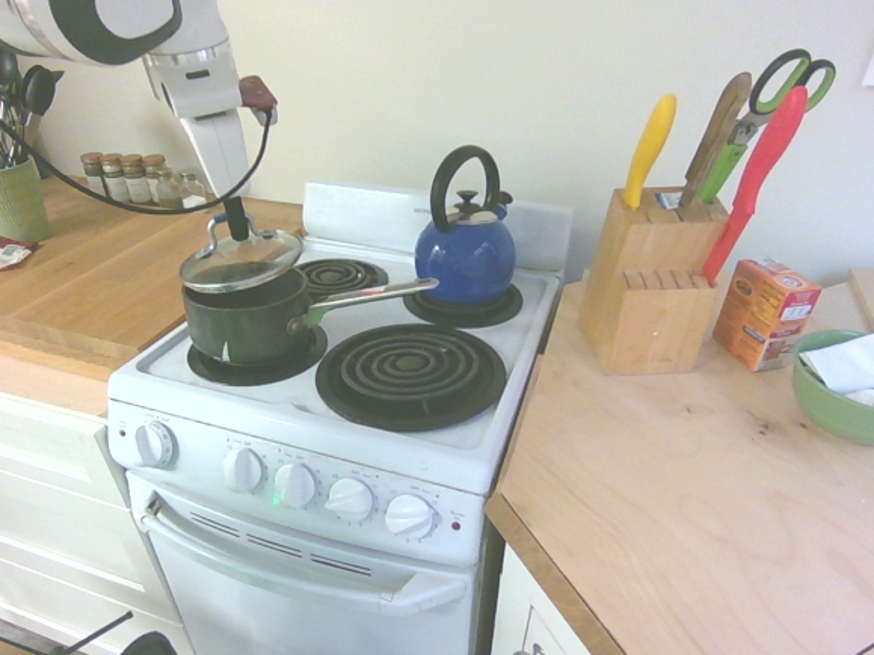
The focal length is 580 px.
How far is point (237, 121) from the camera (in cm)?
55.3
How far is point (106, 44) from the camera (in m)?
0.47
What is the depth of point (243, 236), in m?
0.71
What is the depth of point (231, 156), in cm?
56.1
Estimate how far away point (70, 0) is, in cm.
43.9
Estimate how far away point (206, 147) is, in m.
0.55
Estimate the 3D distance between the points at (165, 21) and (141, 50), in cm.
3.1
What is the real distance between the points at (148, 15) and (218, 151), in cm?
11.7
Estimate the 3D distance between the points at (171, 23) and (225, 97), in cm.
6.9
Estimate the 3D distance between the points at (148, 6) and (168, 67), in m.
0.07
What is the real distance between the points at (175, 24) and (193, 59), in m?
0.04
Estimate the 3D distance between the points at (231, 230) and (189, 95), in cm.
18.9
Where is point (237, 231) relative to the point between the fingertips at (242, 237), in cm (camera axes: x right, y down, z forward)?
-0.1, -0.4, -1.7
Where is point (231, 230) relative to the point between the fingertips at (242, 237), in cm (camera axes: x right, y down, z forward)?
-0.7, -0.4, -2.2
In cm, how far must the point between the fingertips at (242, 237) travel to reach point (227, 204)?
5.6
